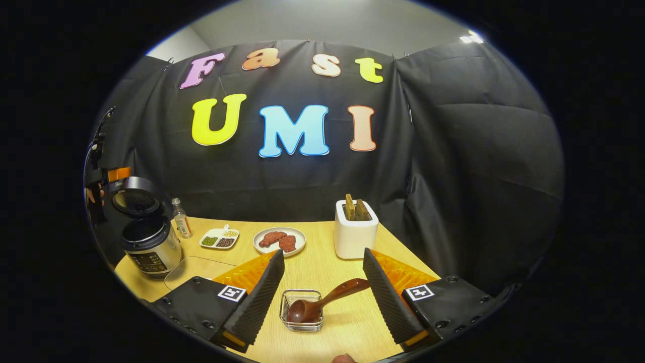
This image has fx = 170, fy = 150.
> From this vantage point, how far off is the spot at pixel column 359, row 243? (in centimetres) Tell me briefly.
About 46.3 centimetres from the camera.
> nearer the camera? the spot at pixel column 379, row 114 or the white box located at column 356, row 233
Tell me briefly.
The white box located at column 356, row 233.
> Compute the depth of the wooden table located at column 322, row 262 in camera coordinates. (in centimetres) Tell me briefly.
Approximately 47.5 centimetres.
